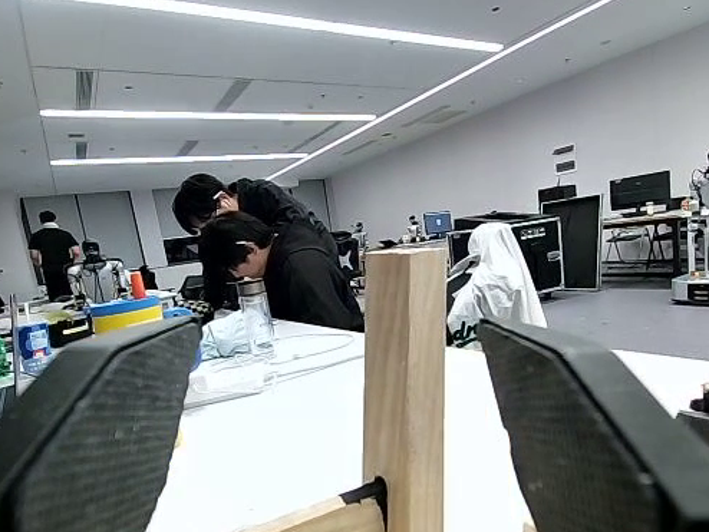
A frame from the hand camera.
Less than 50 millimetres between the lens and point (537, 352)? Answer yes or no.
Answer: No
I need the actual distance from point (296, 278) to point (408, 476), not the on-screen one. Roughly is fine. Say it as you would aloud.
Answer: One thousand three hundred six millimetres
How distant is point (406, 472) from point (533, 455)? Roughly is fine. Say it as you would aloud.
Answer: Eighty-seven millimetres
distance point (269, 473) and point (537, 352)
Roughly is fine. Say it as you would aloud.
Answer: Four hundred fifty-six millimetres
